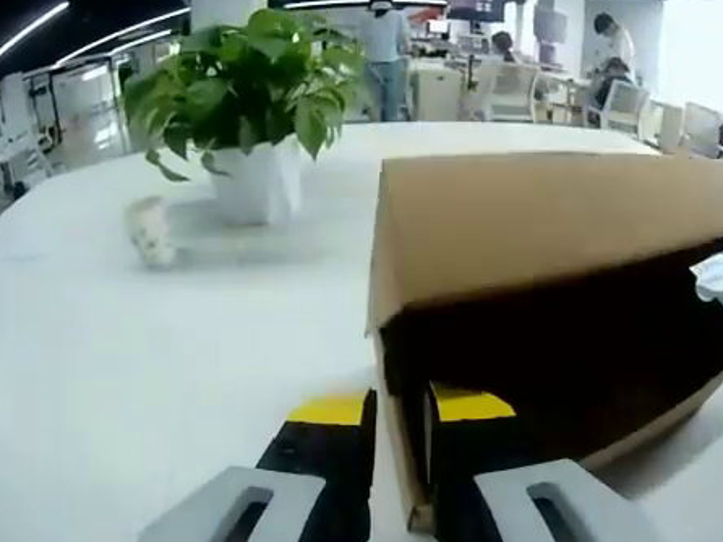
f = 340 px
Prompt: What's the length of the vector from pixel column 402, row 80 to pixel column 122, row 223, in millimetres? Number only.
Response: 2598

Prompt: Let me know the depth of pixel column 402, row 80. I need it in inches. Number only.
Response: 99.3

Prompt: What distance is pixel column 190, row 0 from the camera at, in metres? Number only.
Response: 3.690

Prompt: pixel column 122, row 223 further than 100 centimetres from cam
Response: No

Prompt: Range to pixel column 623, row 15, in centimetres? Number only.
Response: 331.1

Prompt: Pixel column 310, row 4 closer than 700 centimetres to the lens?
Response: Yes

